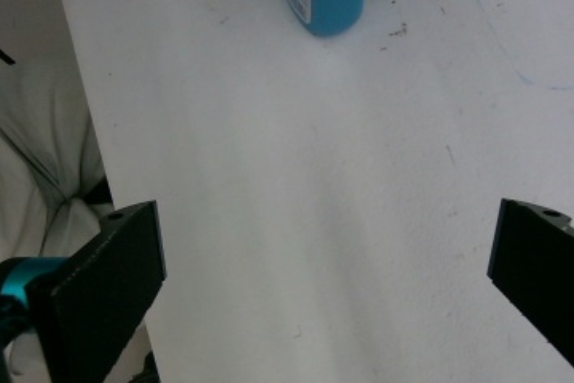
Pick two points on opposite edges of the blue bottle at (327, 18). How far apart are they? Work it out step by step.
Real size: about 4.2 cm
Edges: (298, 18), (357, 18)
Apparent size = 357 - 298 = 59 px
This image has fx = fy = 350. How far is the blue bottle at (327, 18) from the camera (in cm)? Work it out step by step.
Depth = focal length * real size / apparent size = 350 * 4.2 / 59 = 24.9 cm
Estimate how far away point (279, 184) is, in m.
0.24
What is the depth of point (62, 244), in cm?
39.3
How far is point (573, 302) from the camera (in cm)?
7.0
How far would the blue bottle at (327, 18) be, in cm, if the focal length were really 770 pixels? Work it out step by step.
Depth = focal length * real size / apparent size = 770 * 4.2 / 59 = 54.8 cm
